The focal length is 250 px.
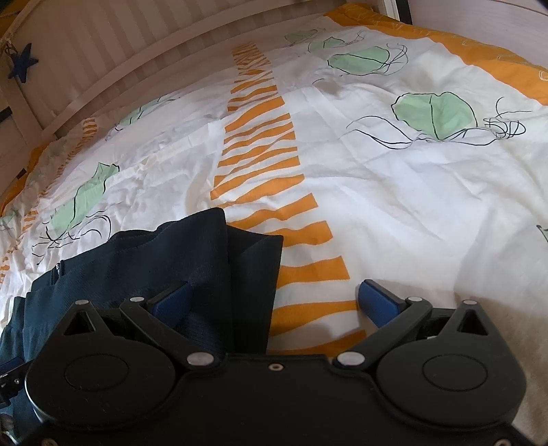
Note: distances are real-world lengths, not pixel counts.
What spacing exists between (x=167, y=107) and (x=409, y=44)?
0.587 m

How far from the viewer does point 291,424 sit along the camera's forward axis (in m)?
0.037

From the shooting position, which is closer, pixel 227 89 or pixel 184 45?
pixel 227 89

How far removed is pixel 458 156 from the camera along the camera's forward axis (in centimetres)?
15.4

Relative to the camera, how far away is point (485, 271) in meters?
0.105

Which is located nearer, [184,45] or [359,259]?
[359,259]

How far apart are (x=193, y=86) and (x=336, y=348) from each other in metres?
0.803

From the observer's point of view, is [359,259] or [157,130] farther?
[157,130]

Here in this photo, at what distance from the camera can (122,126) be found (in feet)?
2.426

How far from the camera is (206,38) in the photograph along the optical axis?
2.963 ft

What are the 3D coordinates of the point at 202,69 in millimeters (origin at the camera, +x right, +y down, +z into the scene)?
(-284, -589, 816)

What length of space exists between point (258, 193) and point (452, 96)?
27.7 cm

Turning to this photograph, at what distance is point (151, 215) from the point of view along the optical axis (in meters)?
0.283

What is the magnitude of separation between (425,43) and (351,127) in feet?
1.096

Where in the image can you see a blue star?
(22, 63)

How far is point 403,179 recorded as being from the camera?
0.170 meters

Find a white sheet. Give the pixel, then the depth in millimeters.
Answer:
[393, 191], 170 millimeters

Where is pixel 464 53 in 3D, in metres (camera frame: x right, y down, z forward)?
(0.338, -0.310, 0.287)

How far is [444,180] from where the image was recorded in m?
0.147
